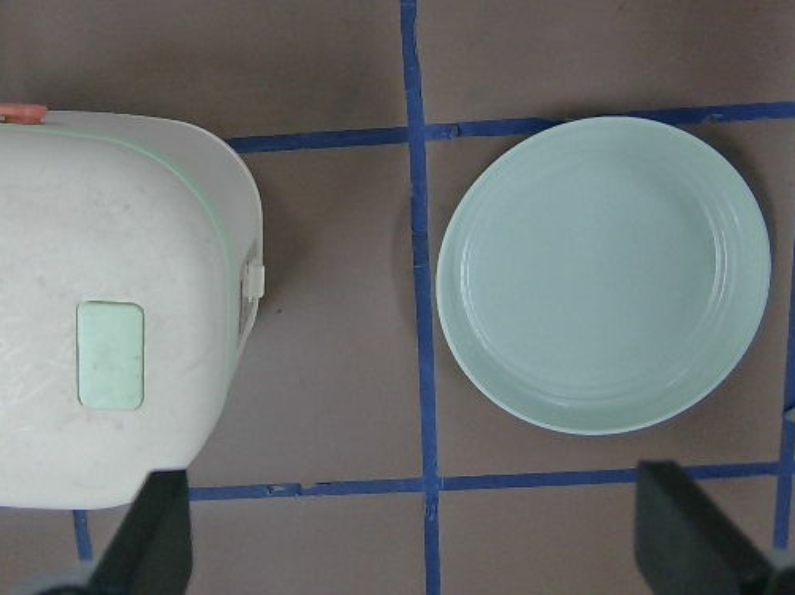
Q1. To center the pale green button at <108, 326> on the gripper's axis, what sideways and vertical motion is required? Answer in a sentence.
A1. Move 10.8 centimetres left and 0.3 centimetres up to align with the pale green button at <108, 326>.

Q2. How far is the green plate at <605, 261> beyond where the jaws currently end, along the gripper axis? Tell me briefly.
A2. 29.8 centimetres forward.

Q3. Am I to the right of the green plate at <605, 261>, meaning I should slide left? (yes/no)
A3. No

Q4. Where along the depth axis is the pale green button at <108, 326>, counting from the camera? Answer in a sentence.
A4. Its depth is about 28.6 centimetres.

